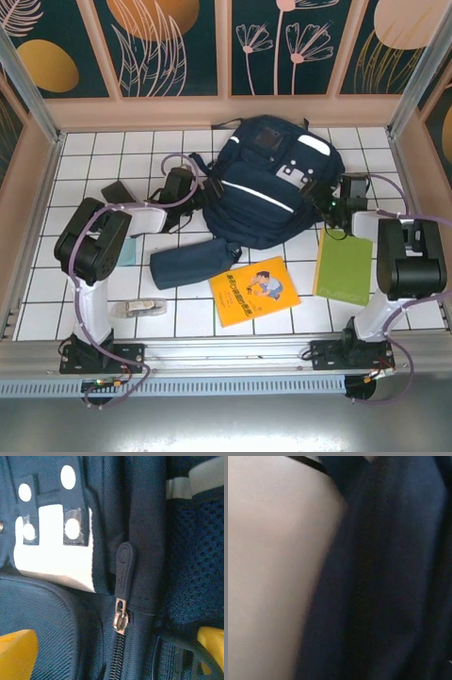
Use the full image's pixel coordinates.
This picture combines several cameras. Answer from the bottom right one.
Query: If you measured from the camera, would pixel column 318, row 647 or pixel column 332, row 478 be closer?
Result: pixel column 318, row 647
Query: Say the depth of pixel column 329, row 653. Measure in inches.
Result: 4.7 inches
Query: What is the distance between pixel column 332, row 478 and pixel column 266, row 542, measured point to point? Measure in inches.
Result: 1.7 inches
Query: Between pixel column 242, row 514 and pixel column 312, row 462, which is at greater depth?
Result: pixel column 312, row 462
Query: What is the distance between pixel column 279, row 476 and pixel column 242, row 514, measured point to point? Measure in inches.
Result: 0.9 inches
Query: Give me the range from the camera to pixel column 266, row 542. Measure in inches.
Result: 5.0 inches
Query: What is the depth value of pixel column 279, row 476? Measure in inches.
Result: 5.4 inches
